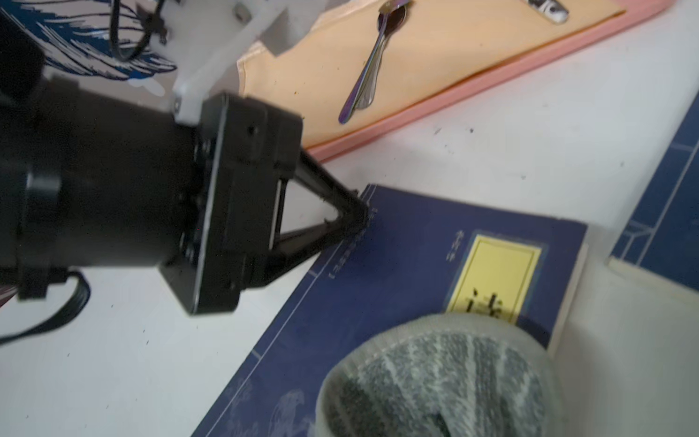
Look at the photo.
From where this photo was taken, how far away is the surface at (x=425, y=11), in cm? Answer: 31.0 centimetres
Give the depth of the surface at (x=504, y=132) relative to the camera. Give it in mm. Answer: 191 millimetres
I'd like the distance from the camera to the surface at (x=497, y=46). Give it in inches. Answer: 9.3 inches
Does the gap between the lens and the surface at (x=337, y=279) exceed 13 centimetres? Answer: Yes
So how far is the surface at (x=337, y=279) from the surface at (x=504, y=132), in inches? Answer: 5.2 inches
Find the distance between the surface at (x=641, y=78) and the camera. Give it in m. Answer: 0.172 metres
